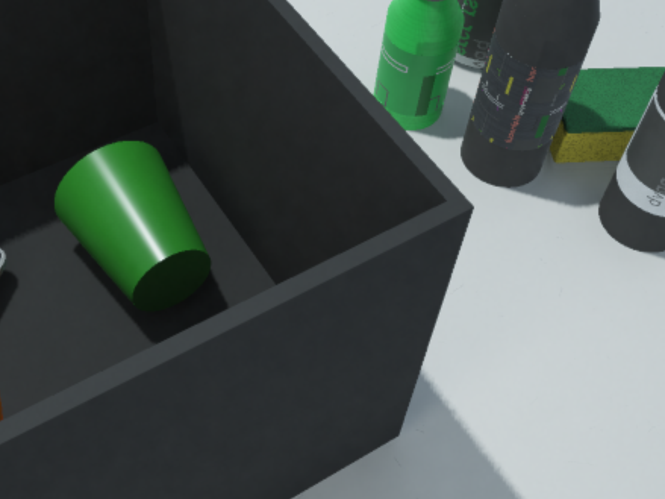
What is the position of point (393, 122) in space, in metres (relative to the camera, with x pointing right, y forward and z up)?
(0.026, 0.428, 0.056)

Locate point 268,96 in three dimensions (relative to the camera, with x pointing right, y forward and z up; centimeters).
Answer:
(-3.4, 51.6, 8.1)

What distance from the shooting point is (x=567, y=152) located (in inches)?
27.94

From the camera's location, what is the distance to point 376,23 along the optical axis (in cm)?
79.4

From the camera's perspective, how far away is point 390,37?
0.673m

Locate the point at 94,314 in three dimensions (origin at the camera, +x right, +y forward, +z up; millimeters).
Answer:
(-150, 608, -41)

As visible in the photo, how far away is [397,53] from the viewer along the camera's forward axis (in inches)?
26.58

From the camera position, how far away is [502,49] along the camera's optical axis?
0.618 metres

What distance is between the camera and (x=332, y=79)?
44.6 cm

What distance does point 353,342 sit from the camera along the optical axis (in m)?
0.436

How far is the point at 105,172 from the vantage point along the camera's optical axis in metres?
0.582

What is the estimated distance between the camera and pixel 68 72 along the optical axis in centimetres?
62.3
